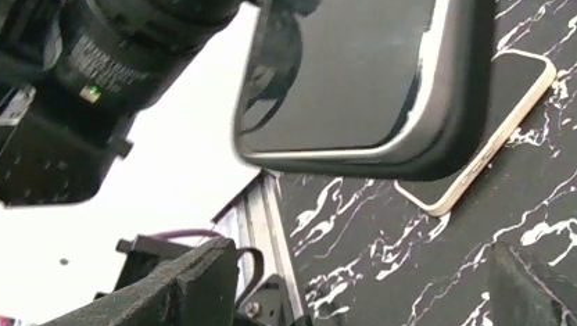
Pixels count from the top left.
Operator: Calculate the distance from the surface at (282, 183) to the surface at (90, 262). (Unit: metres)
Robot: Around 0.302 metres.
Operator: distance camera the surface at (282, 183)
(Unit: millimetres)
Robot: 702 millimetres, roughly.
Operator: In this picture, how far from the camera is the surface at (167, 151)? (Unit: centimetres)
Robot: The surface at (167, 151) sits about 72.0 centimetres away.
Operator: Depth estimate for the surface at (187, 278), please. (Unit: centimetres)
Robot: 11.8 centimetres or so.
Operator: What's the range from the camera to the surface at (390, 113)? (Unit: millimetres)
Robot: Looks like 110 millimetres.
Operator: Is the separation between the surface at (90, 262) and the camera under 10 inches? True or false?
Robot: false
